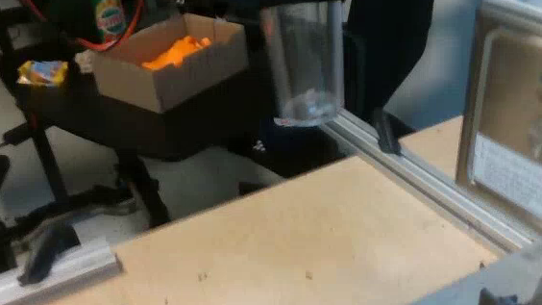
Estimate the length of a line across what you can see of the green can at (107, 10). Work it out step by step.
Actual span ≈ 5.5 cm
Opposite edges: (94, 13), (122, 8)
Apparent span = √((122 - 94)² + (13 - 8)²) = 28 px
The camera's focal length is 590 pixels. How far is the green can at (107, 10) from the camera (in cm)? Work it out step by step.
Depth = focal length · actual span / apparent span = 590 · 5.5 / 28 = 115.9 cm
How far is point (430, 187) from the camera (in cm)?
64.2
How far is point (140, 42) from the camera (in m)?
1.13
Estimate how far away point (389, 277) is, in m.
0.57
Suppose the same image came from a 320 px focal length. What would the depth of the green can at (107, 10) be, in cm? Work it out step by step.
Depth = focal length · actual span / apparent span = 320 · 5.5 / 28 = 62.9 cm
